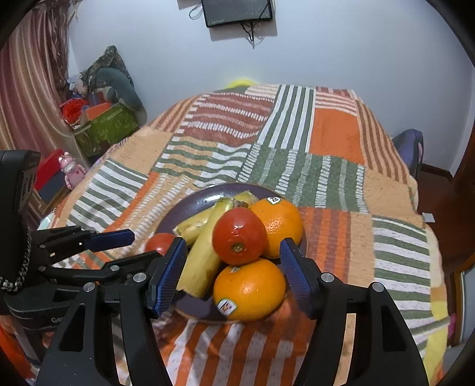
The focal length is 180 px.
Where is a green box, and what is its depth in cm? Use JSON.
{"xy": [116, 123], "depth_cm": 116.7}
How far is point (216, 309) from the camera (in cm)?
15.7
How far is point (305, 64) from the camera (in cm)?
82.8
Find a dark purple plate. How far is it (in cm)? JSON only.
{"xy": [193, 307], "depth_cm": 16.2}
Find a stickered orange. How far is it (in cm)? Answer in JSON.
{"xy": [281, 219], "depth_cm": 17.0}
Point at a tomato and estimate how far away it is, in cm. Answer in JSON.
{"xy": [240, 235], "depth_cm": 13.4}
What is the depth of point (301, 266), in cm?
8.4
